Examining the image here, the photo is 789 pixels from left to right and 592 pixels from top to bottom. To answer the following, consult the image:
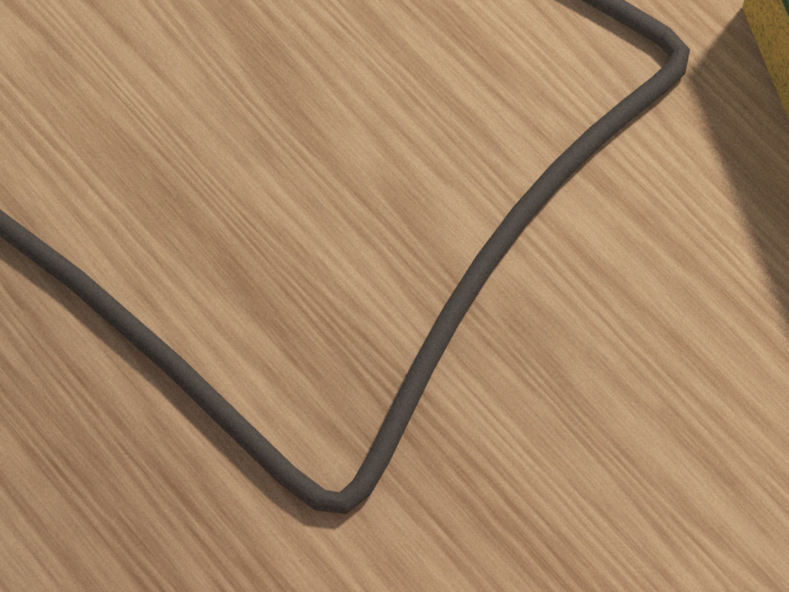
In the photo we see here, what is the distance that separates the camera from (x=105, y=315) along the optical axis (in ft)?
1.86

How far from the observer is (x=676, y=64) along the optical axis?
600mm

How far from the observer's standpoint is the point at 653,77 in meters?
0.60

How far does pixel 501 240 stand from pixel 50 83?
14.1cm

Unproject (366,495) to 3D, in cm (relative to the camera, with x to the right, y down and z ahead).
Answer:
(-0.7, 5.3, 54.7)

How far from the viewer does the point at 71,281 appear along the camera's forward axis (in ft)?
1.87

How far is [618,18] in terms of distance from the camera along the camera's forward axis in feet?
2.00

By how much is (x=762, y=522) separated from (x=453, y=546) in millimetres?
83

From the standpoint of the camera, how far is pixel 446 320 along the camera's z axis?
56.6 centimetres

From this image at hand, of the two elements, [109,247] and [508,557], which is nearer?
[508,557]

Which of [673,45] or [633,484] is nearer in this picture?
[633,484]

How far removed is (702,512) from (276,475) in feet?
0.38

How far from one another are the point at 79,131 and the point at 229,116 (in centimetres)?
4.4

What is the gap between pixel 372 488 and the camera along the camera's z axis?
1.796 feet

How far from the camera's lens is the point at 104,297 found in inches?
22.34

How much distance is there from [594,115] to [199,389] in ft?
0.47

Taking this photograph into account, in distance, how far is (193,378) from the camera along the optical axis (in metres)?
0.56

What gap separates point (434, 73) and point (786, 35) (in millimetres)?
102

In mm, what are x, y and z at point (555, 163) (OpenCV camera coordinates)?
(46, -38, 587)

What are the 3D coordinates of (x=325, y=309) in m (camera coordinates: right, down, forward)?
(-0.019, 0.004, 0.573)

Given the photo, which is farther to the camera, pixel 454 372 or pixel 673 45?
pixel 673 45
